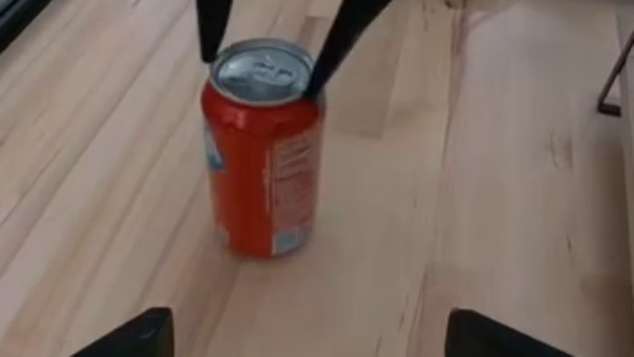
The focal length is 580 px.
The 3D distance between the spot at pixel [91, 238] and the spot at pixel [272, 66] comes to 17.2 cm.
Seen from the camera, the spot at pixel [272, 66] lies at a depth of 29.1 cm.
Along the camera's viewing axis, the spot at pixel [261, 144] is 28.7 cm out.
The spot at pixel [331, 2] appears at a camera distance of 57.9 cm.
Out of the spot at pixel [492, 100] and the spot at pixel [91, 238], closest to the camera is the spot at pixel [91, 238].
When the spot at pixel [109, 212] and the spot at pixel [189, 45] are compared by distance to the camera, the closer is the spot at pixel [109, 212].
